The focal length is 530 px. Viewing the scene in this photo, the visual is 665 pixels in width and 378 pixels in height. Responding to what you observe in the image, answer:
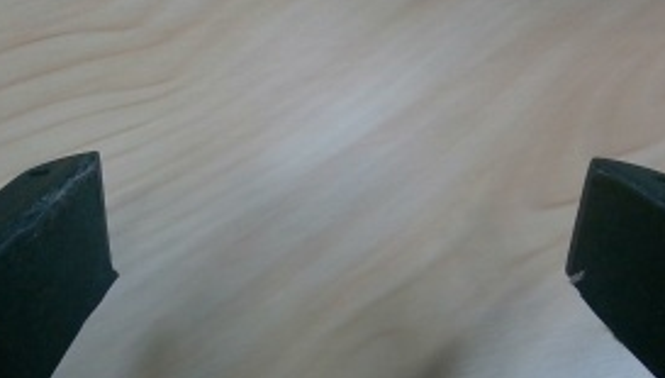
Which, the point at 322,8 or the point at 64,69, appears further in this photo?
the point at 322,8

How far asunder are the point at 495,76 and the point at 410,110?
0.03m

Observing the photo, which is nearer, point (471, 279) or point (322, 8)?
point (471, 279)

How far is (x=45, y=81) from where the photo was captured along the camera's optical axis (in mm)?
145

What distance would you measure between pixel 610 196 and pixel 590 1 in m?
0.14

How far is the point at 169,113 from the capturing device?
0.14 meters

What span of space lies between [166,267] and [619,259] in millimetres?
91

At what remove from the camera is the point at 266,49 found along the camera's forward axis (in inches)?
6.40

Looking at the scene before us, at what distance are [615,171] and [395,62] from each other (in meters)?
0.09

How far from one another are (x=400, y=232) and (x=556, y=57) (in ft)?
0.29

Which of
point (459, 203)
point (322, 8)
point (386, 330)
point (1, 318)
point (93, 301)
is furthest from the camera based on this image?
point (322, 8)

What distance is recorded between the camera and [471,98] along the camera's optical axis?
0.16 meters

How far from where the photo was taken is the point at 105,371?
109 mm

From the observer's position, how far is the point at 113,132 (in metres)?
0.14

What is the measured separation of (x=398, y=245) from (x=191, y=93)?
0.07m

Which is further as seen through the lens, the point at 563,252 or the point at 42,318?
the point at 563,252

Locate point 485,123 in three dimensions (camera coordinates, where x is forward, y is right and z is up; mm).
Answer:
(159, 45, 20)

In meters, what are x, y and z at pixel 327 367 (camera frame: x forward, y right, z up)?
(0.117, -0.001, -0.038)

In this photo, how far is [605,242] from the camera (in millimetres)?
89

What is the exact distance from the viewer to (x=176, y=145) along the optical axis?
14.0 centimetres

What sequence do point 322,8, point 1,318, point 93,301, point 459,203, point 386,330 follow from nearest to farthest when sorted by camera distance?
1. point 1,318
2. point 93,301
3. point 386,330
4. point 459,203
5. point 322,8

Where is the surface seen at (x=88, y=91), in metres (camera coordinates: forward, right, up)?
(0.145, -0.070, 0.028)

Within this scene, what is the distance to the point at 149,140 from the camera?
14.0 centimetres
